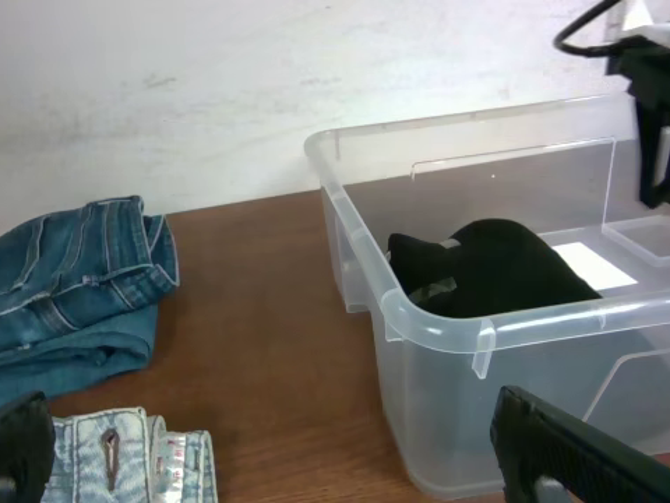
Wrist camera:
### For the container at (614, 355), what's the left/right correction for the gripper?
right by 142 mm

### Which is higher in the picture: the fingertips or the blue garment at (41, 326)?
the blue garment at (41, 326)

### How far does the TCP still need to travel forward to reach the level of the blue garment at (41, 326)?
211 mm

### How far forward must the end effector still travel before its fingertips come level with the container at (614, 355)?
79 mm

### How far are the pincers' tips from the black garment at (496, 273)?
268 mm

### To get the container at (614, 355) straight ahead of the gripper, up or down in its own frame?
down

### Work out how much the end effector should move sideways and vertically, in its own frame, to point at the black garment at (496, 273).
right by 153 mm, down by 79 mm

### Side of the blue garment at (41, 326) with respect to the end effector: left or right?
left

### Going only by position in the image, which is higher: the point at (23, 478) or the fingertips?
the fingertips

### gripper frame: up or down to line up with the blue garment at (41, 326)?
down

